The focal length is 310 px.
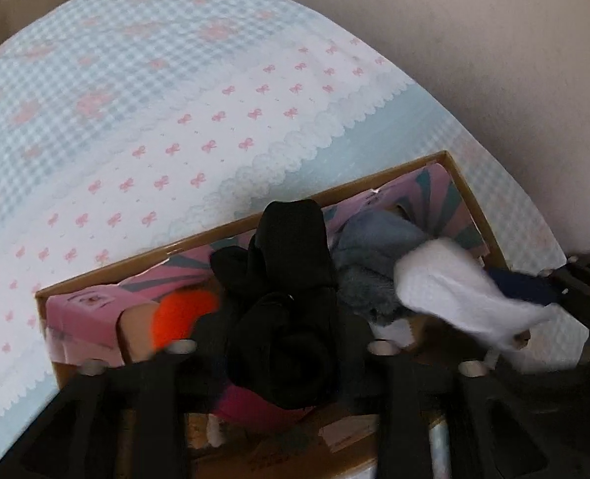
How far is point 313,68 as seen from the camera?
368mm

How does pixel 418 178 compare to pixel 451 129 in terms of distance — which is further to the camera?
pixel 451 129

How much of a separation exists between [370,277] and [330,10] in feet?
1.894

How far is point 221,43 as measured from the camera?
1.191ft

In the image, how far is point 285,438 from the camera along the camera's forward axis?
0.724 ft

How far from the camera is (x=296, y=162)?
1.063ft

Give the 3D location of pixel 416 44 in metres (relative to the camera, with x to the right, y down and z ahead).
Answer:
(0.220, -0.339, 0.428)

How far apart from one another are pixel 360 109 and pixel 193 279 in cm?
28.5

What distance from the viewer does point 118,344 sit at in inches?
9.48

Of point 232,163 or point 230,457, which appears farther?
point 232,163

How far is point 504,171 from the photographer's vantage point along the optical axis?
368 mm

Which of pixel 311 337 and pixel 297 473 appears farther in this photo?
pixel 297 473

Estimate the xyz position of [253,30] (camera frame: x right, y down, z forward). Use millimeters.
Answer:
(-60, -311, 377)

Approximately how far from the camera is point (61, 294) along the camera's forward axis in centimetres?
17.4

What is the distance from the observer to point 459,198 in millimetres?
233

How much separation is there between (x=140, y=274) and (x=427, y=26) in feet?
1.769

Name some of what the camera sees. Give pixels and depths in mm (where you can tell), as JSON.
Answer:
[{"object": "cardboard box", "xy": [466, 188]}, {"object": "bed", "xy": [134, 109], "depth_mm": 320}]

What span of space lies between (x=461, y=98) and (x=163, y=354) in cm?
56.1
